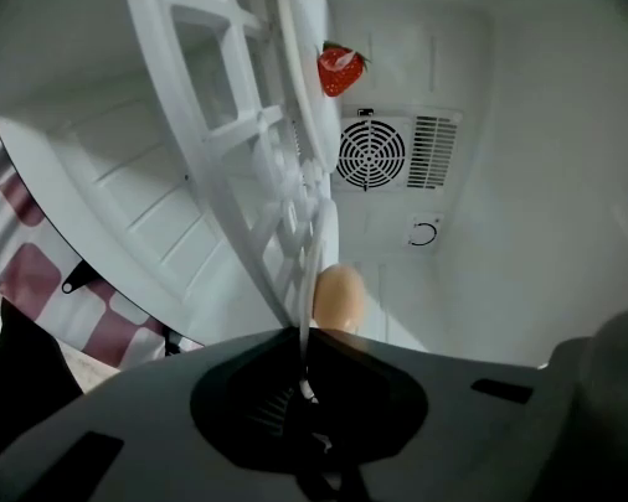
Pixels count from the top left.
Operator: what is distance of pixel [148, 169] to the camera
Robot: About 160mm.
Operator: Is pixel [405, 257] further away from the camera than the strawberry?
Robot: Yes.
Operator: Is distance camera to pixel [406, 270] smaller than 100mm?
Robot: No.
